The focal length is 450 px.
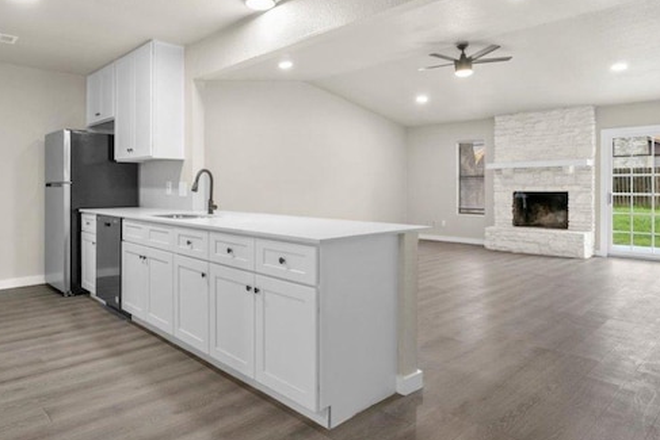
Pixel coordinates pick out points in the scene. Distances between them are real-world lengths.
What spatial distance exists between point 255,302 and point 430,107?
6618 mm

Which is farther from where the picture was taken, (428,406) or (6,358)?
(6,358)

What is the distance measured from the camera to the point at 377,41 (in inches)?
187

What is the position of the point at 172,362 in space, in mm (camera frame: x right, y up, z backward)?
(-975, -879, -2756)

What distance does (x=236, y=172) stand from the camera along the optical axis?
6.10 m

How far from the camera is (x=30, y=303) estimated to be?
4.00 meters

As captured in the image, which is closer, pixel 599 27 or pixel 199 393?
pixel 199 393

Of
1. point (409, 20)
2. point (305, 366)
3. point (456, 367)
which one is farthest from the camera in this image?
point (409, 20)

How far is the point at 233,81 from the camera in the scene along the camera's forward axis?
6091 millimetres

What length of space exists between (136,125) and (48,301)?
72.7 inches

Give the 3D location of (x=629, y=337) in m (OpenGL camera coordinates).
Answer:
(2.16, -0.85, -3.38)

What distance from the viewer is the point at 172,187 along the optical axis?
4.16 metres

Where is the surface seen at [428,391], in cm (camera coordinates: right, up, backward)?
(53, -92, -245)

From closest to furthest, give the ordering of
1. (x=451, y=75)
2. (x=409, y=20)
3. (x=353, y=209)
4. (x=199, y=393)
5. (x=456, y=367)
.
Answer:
1. (x=199, y=393)
2. (x=456, y=367)
3. (x=409, y=20)
4. (x=451, y=75)
5. (x=353, y=209)

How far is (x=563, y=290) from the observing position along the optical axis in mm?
4890

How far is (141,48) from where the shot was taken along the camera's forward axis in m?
3.95

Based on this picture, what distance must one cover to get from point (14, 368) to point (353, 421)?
2051 millimetres

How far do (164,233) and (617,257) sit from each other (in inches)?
275

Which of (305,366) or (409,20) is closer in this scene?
(305,366)

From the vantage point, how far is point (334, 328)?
2009 mm

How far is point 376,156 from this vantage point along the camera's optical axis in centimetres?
853

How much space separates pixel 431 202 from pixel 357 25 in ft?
22.5

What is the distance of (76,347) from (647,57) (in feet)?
21.2
